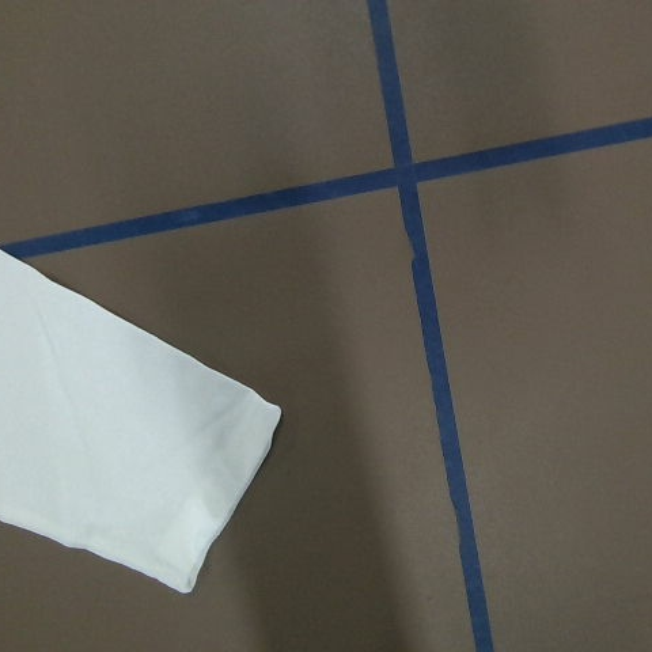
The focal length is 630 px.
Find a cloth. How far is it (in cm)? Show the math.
Pixel: (90, 435)
Opposite edges: (2, 519), (115, 316)
Span in the image = √((115 − 2)² + (519 − 316)²) = 232 px
Actual span ≈ 14.1 cm
Depth = focal length × actual span / span in the image = 630 × 14.1 / 232 = 38.3 cm
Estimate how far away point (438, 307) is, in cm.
33.7
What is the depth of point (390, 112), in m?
0.330
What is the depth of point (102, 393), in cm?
35.8
